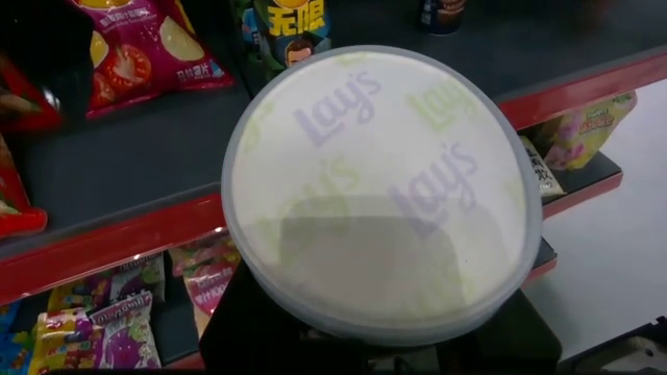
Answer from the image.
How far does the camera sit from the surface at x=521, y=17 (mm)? 510 millimeters
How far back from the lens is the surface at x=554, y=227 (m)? 1.284 meters
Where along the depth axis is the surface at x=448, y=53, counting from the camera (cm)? 44.5 centimeters
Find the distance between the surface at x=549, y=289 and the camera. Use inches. 45.8 inches
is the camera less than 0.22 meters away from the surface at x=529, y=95 No
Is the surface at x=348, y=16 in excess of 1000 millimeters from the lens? No
